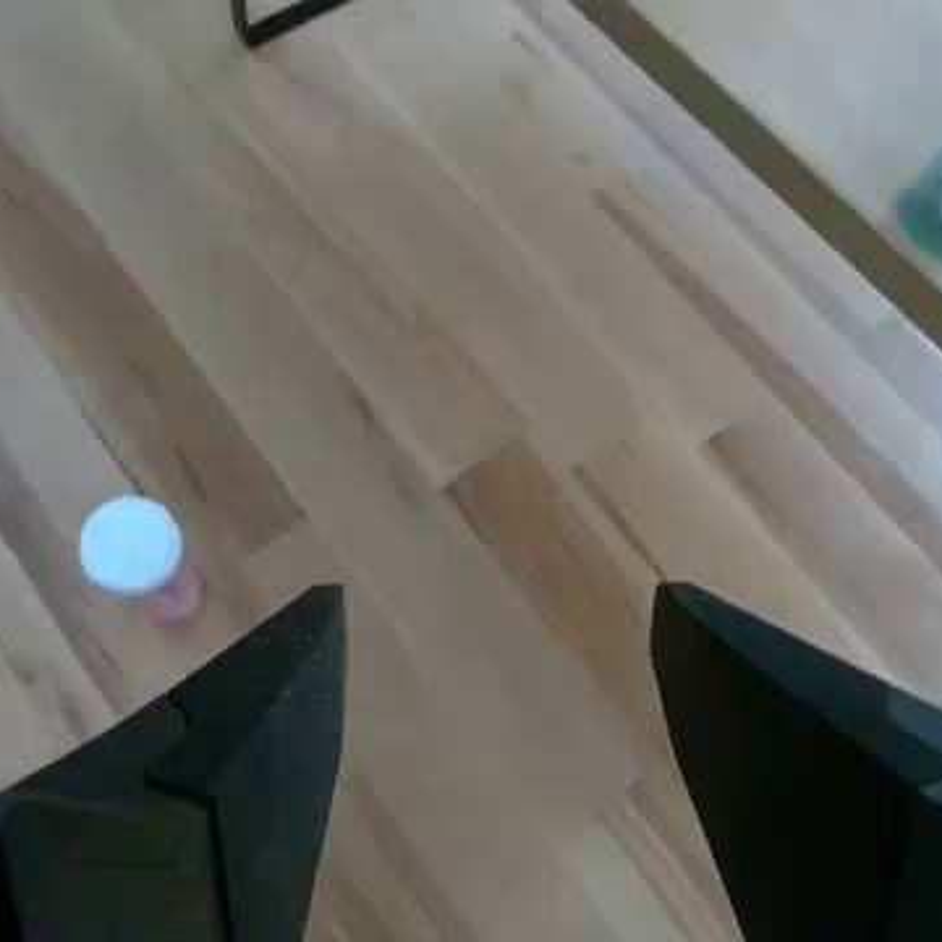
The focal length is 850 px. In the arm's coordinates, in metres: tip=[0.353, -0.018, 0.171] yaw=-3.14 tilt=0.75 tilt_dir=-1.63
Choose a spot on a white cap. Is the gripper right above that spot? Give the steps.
White cap: at (129, 537)
Where the gripper would land: (435, 739)
Error right in the image ~ -0.086 m
Error up in the image ~ 0.045 m
Image right, in the arm's axes = (cos(yaw), sin(yaw)) = (cos(-3.14), sin(-3.14)) = (-1.000, -0.002)
Image up, in the arm's axes = (-sin(yaw), cos(yaw)) = (0.002, -1.000)
Move = error right * image right + error up * image up = -0.086 * (-1.000, -0.002) + 0.045 * (0.002, -1.000) = (0.086, -0.045) m
New position = tip + move = (0.353, -0.018) + (0.086, -0.045) = (0.439, -0.063) m
Length of the move = sqrt(0.086**2 + (-0.045)**2) = 0.097 m
Lined up (within 0.02 m)? 0.097 >= 0.02, so no
